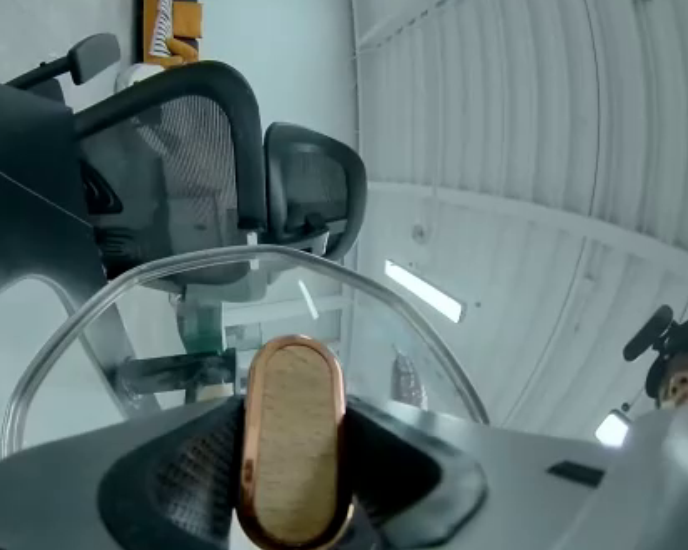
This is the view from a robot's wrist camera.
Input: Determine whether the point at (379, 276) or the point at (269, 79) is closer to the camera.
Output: It's the point at (269, 79).
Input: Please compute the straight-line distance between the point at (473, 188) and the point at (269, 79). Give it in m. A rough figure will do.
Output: Close to 2.6 m.
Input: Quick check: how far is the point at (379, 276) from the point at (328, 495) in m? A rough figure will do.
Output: ~3.6 m
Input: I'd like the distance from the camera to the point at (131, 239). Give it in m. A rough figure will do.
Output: 0.4 m from the camera.
